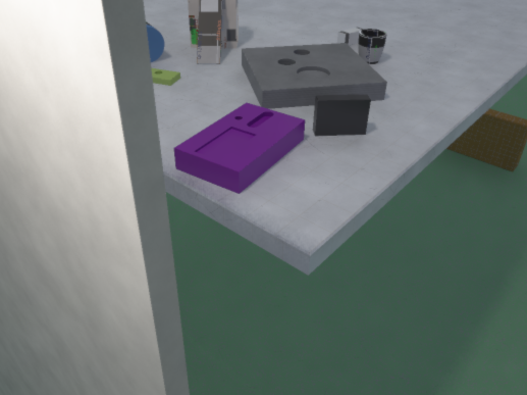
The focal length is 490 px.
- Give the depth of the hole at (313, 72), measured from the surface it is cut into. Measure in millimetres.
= 7
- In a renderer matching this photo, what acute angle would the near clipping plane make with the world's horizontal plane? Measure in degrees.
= 54
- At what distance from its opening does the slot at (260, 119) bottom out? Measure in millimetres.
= 7
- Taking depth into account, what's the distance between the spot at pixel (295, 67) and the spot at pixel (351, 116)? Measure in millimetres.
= 180
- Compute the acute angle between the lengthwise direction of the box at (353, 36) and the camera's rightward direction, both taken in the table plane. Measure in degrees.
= 39
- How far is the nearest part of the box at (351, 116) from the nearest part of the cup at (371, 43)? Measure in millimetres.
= 248
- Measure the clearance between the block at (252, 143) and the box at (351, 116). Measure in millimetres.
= 18
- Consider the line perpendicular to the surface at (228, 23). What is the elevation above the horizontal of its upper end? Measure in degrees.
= 0
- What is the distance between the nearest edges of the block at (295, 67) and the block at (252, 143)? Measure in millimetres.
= 46
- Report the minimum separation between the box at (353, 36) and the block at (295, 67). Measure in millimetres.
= 66
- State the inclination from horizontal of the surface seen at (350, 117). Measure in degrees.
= 90
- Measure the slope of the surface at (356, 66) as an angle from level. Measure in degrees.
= 0
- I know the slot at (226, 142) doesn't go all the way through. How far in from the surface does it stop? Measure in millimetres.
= 3
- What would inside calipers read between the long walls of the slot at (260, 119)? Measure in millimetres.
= 16
